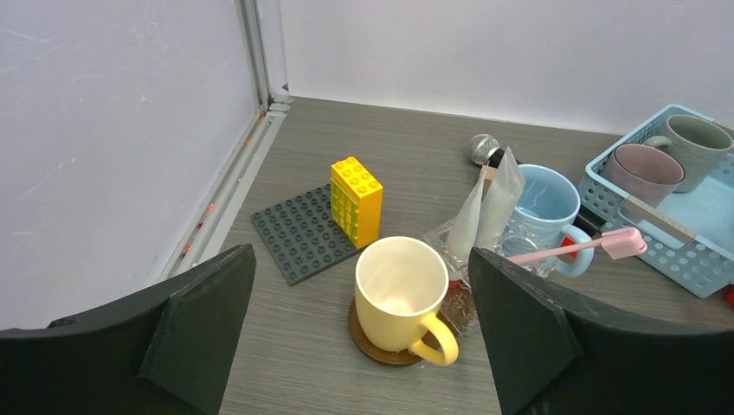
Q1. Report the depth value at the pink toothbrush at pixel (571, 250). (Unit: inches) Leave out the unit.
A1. 13.2

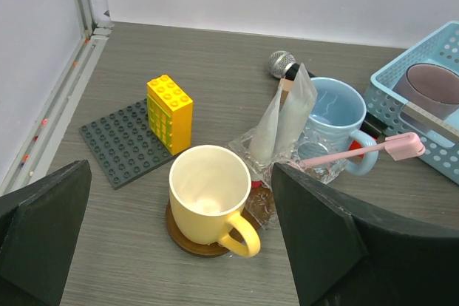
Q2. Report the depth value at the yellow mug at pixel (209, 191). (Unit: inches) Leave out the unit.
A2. 15.2

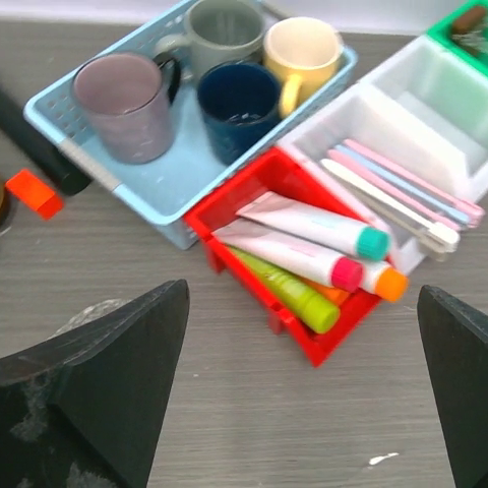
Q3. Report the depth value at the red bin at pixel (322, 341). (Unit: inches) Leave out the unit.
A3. 15.5

